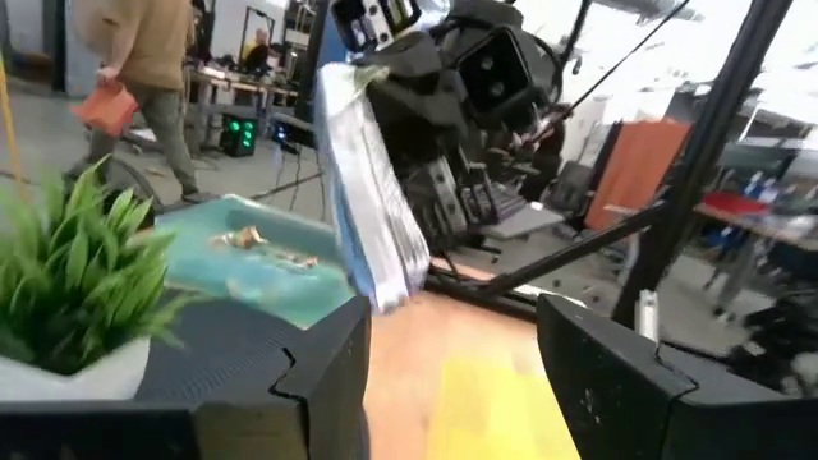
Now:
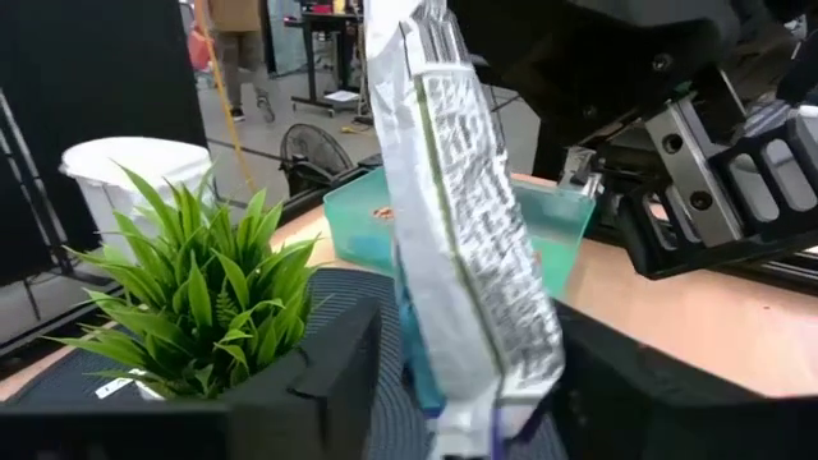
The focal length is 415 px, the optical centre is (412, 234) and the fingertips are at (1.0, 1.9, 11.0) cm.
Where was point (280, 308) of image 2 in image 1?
[141, 278]
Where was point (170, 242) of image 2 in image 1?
[51, 214]
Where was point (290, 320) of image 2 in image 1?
[148, 289]
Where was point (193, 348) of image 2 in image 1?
[63, 296]
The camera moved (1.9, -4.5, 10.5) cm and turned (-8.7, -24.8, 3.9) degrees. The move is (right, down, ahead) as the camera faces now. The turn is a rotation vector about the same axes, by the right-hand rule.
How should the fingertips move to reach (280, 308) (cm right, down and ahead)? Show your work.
Same point in image 1: (141, 278)
Lens distortion: small
With the camera's turn undone = (141, 278) rotated by (8.7, 24.8, -3.9) degrees = (353, 222)
Parallax in y = 222 - 308 = -86 px
Pixels from centre = 222 - 234 = -12 px
Depth = (focal length × move down - pixels from centre × move ahead) / parallax = (415 × (-4.5) - (-12) × 10.5) / (-86) = (-1867.5 - (-126)) / (-86) = -1741.5 / (-86) = 20.2 cm
Right of the camera = (x - centre x) × depth / focal length = (280 - 412) × 20.2 / 415 = -6.4 cm
Down from the camera = (y - centre y) × depth / focal length = (308 - 234) × 20.2 / 415 = 3.6 cm
From the fingertips = (right, down, depth) - fingertips = (-6.4, 3.6, 20.2) - (1.0, 1.9, 11.0) = (-7.4, 1.7, 9.2) cm
Between the fingers? no
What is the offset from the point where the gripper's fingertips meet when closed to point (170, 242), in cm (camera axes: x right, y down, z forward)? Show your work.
Same point in image 1: (51, 214)
Lens distortion: small
With the camera's turn undone = (51, 214) rotated by (8.7, 24.8, -3.9) degrees = (287, 175)
Parallax in x = 287 - 170 = 117 px
Pixels from centre = 287 - 412 = -125 px
Depth = (focal length × move right - pixels from centre × move ahead) / parallax = (415 × 1.9 - (-125) × 10.5) / 117 = (788.5 - (-1312.5)) / 117 = 2101 / 117 = 18.0 cm
Right of the camera = (x - centre x) × depth / focal length = (170 - 412) × 18.0 / 415 = -10.5 cm
Down from the camera = (y - centre y) × depth / focal length = (242 - 234) × 18.0 / 415 = 0.3 cm
From the fingertips = (right, down, depth) - fingertips = (-10.5, 0.3, 18.0) - (1.0, 1.9, 11.0) = (-11.5, -1.6, 7.0) cm
Between the fingers? no
